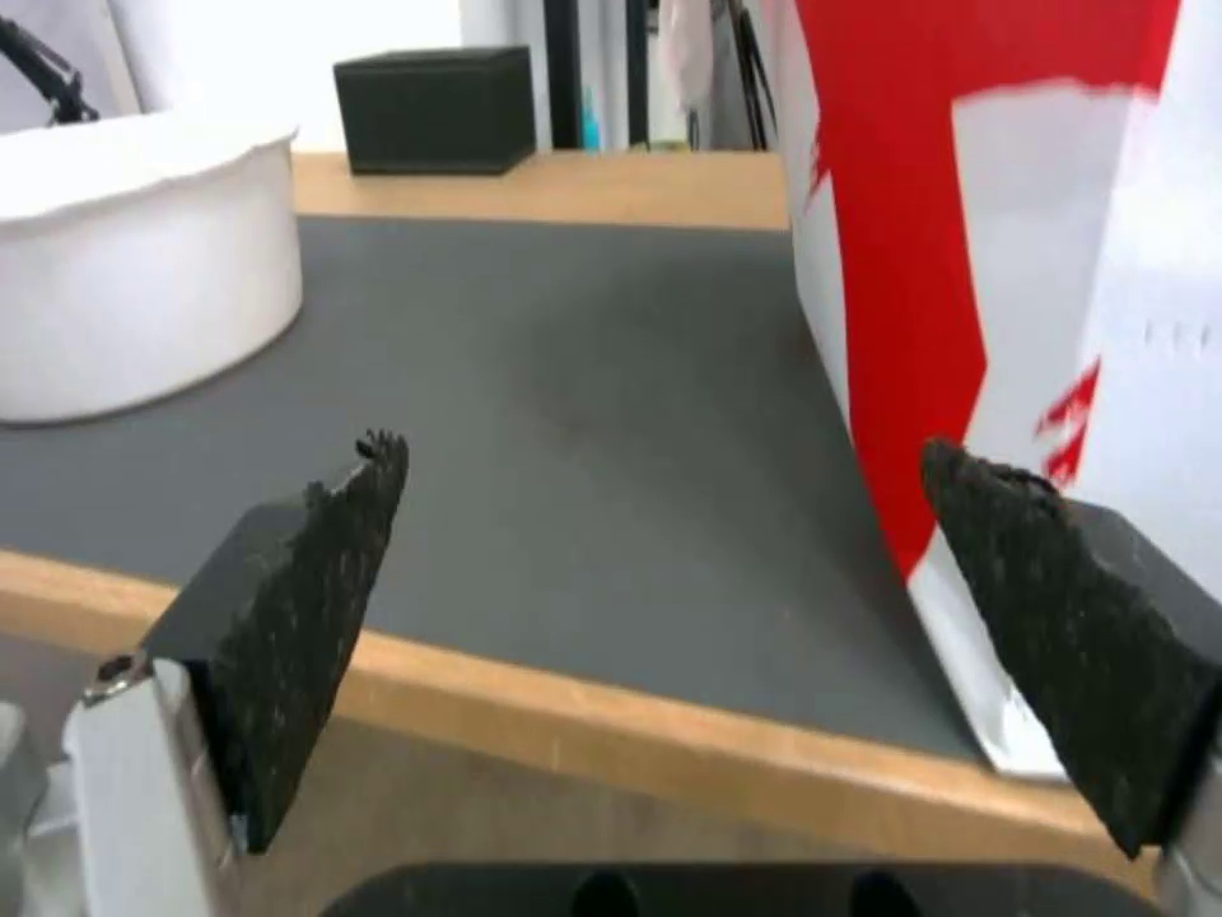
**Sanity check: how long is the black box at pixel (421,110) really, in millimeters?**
226 mm end to end.

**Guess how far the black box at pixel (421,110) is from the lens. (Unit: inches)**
It's 27.7 in away.

